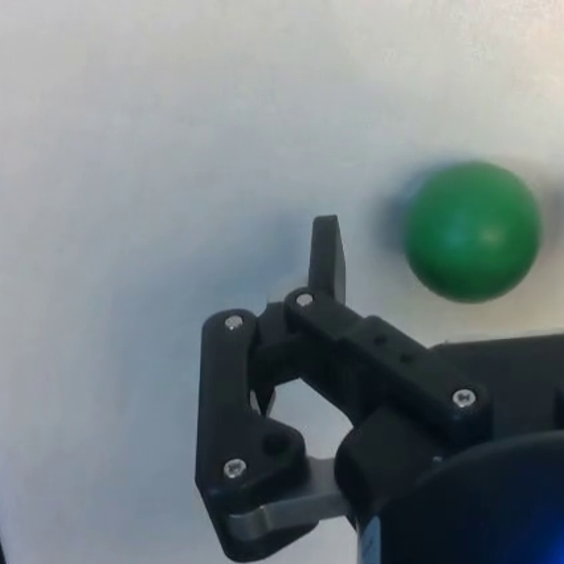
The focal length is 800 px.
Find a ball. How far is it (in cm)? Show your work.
Location: (474, 231)
Endpoints: (439, 294), (503, 168)
Size in pixels = √((503 - 439)² + (294 - 168)²) = 141 px
Actual size ≈ 4.3 cm
Distance = focal length × actual size / size in pixels = 800 × 4.3 / 141 = 24.4 cm
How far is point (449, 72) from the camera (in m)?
0.25
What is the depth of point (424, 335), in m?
0.30
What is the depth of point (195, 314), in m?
0.30
